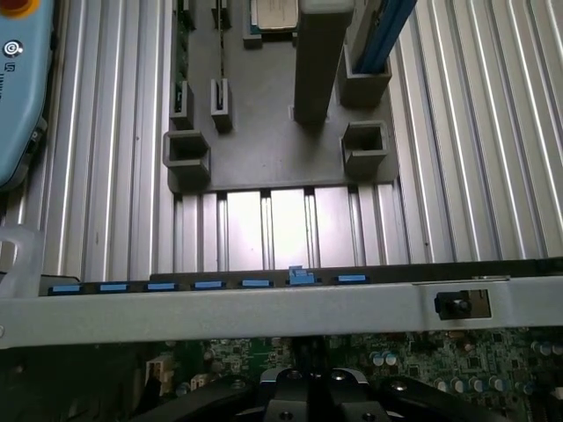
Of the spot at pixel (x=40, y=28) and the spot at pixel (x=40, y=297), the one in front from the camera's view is the spot at pixel (x=40, y=297).
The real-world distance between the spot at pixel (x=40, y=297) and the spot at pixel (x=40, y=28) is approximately 29.7 cm.
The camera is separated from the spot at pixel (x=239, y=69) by 33.2 cm.
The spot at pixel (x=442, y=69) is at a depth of 34.1 cm.
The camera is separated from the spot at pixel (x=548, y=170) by 31.6 cm.
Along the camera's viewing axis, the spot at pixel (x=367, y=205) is 31.0 cm out.
